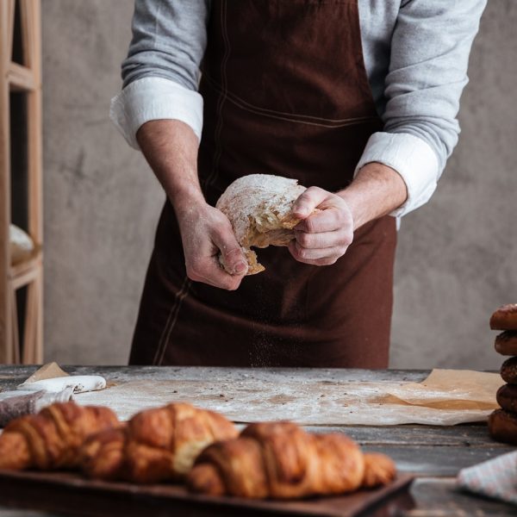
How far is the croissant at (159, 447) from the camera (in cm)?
107.4
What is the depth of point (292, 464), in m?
1.03
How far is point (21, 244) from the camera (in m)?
2.65
